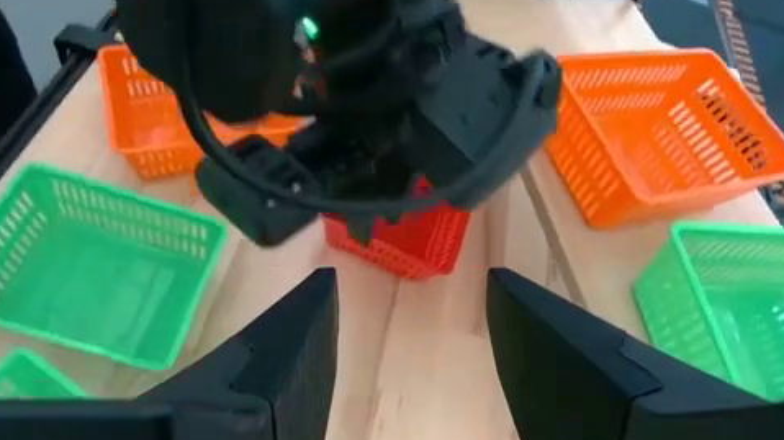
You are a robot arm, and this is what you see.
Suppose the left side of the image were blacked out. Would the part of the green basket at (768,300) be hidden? No.
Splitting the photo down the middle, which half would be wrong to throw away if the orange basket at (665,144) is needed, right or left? Right.
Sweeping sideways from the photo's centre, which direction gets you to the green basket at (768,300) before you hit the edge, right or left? Right.
